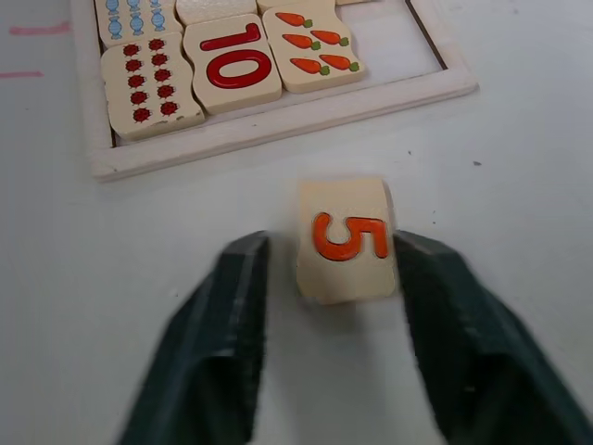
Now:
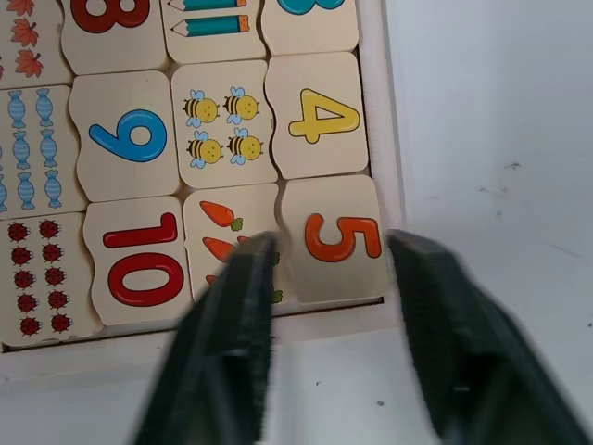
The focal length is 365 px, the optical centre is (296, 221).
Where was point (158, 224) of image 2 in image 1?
[244, 31]
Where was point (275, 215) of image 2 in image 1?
[337, 15]
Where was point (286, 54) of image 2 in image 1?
out of view
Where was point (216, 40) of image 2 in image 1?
out of view
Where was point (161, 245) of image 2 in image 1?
[248, 44]
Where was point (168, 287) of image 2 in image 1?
[258, 72]
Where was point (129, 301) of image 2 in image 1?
[226, 85]
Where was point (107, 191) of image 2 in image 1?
[201, 15]
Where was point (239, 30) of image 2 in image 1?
out of view
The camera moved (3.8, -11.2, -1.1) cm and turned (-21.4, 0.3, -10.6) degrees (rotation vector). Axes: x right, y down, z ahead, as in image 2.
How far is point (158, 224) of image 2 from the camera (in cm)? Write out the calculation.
Same point in image 1: (244, 31)
Lens distortion: small
Corrected for the turn = (244, 31) rotated by (21.4, -0.3, 10.6) degrees = (288, -207)
Parallax in y = -207 − 224 = -431 px
Pixels from centre = -207 − 221 = -428 px
Depth = (focal length × move down − pixels from centre × move ahead) / parallax = (365 × (-11.2) − (-428) × (-1.1)) / (-431) = (-4088 − 470.8) / (-431) = -4558.8 / (-431) = 10.6 cm
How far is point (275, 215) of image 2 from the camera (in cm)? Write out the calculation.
Same point in image 1: (337, 15)
Lens distortion: small
Corrected for the turn = (337, 15) rotated by (21.4, -0.3, 10.6) degrees = (416, -208)
Parallax in y = -208 − 215 = -423 px
Pixels from centre = -208 − 221 = -429 px
Depth = (focal length × move down − pixels from centre × move ahead) / parallax = (365 × (-11.2) − (-429) × (-1.1)) / (-423) = (-4088 − 471.9) / (-423) = -4559.9 / (-423) = 10.8 cm
